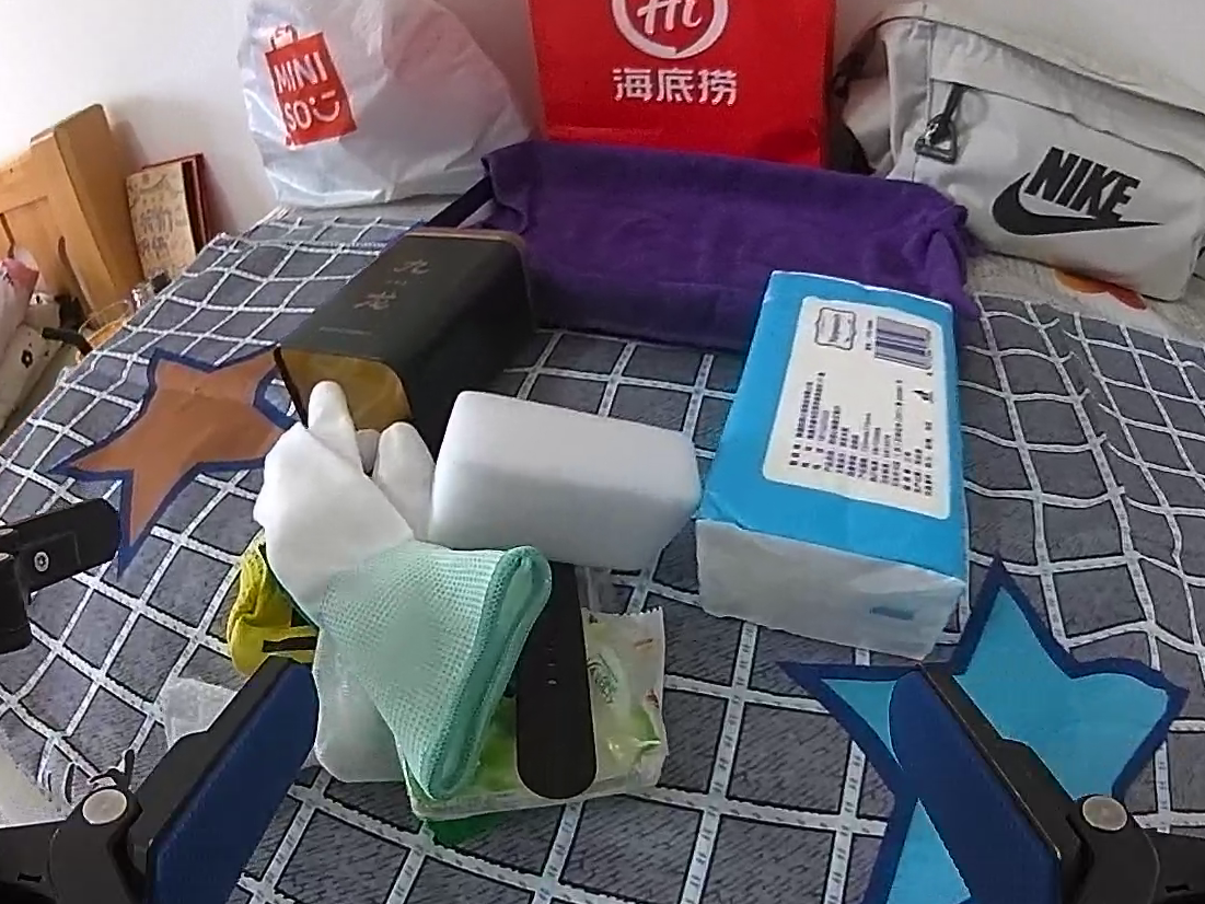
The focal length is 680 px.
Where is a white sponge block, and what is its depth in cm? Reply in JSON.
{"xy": [565, 482], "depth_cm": 20.4}
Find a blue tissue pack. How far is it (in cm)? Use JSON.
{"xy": [855, 438], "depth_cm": 22.1}
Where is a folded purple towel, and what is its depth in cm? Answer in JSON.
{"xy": [723, 241], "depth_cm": 43.0}
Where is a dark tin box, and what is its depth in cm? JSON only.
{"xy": [417, 328], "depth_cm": 28.0}
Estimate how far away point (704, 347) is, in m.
0.358
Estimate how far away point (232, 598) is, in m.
0.254
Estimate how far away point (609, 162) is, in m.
0.493
